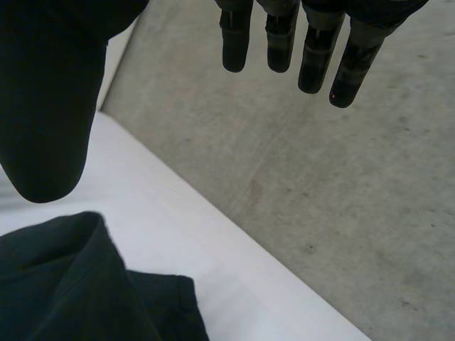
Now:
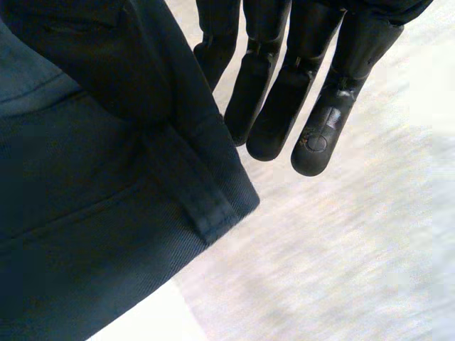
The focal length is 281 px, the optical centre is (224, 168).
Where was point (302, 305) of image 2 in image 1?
[432, 268]
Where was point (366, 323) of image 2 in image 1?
out of view
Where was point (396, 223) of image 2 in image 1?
out of view
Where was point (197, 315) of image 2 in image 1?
[334, 303]
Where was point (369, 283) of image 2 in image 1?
out of view
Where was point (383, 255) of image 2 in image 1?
out of view
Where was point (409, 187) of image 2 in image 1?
out of view
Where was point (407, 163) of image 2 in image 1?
out of view
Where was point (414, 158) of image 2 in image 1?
out of view
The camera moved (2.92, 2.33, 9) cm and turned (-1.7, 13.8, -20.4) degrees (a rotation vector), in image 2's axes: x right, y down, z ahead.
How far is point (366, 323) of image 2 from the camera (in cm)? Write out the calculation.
In image 1: out of view, so can't triangulate
Estimated depth ≈ 47.9 cm
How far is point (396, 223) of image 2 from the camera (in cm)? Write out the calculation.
In image 1: out of view, so can't triangulate
Estimated depth ≈ 47.9 cm
